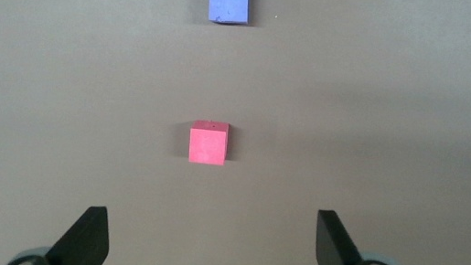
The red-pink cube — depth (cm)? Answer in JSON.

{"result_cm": 59.2}

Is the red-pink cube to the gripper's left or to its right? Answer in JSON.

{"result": "left"}

